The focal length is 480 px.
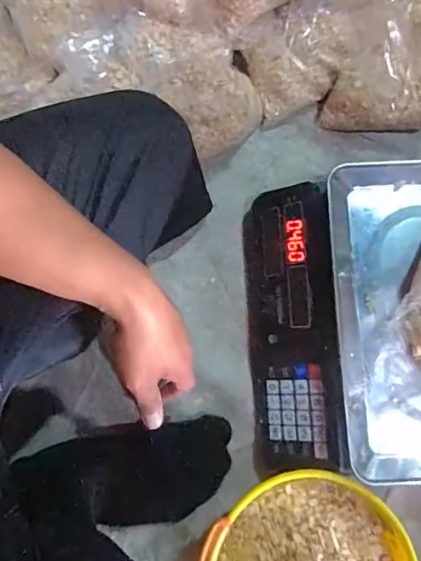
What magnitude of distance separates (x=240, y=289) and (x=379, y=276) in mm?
181

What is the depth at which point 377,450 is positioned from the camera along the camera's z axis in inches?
18.33

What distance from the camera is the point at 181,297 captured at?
61.5cm

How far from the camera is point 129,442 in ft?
1.907

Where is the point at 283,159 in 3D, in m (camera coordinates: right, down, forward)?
(0.100, -0.166, 0.637)

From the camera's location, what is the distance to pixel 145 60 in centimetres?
58.7

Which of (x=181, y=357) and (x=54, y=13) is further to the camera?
(x=54, y=13)

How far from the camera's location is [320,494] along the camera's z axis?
515 millimetres

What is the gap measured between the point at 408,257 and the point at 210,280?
24.3 cm

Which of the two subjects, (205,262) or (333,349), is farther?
(205,262)

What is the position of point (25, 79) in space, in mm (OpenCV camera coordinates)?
(-228, -251, 601)

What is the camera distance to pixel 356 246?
0.511 meters

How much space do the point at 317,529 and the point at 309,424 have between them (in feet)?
0.327

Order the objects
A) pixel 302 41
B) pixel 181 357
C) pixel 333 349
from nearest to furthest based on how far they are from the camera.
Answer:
1. pixel 181 357
2. pixel 333 349
3. pixel 302 41

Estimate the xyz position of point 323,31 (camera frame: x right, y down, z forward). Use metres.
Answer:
(0.141, -0.311, 0.567)

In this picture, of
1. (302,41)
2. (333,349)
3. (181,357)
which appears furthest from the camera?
(302,41)

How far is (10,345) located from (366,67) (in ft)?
1.637

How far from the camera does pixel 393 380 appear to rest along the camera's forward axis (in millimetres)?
463

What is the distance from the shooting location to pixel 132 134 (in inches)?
18.37

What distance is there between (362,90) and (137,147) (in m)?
0.300

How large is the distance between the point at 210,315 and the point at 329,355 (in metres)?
0.162

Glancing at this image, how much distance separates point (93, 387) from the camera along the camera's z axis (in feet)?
1.965
